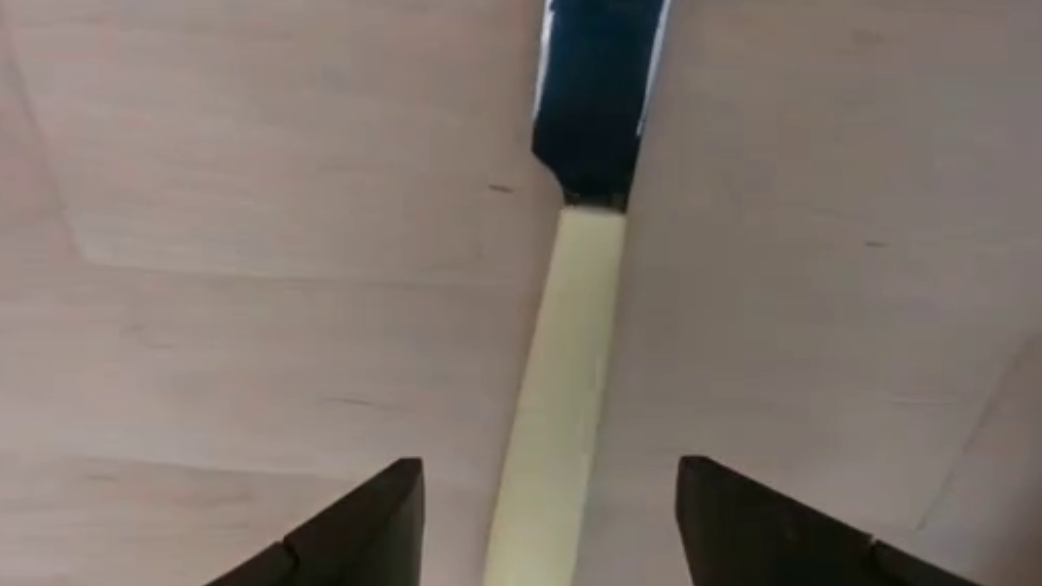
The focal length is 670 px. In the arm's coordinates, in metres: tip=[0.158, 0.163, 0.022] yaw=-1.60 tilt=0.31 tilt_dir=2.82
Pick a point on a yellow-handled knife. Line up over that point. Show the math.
Yellow-handled knife: pixel (557, 430)
Where the gripper would land: (551, 389)
Offset right in the picture ≈ 0.002 m
Offset up in the picture ≈ -0.010 m
Picture right, in the arm's axes = (cos(yaw), sin(yaw)) = (cos(-1.60), sin(-1.60)) = (-0.029, -1.000)
Picture up, in the arm's axes = (-sin(yaw), cos(yaw)) = (1.000, -0.029)
Move = offset right × picture right + offset up × picture up = 0.002 × (-0.029, -1.000) + (-0.010) × (1.000, -0.029) = (-0.010, -0.002) m
New position = tip + move = (0.158, 0.163) + (-0.010, -0.002) = (0.148, 0.161) m
Length of the move = √((-0.010)² + (-0.002)²) = 0.010 m
Lined up to begin with (within 0.02 m)? 0.010 < 0.02, so yes
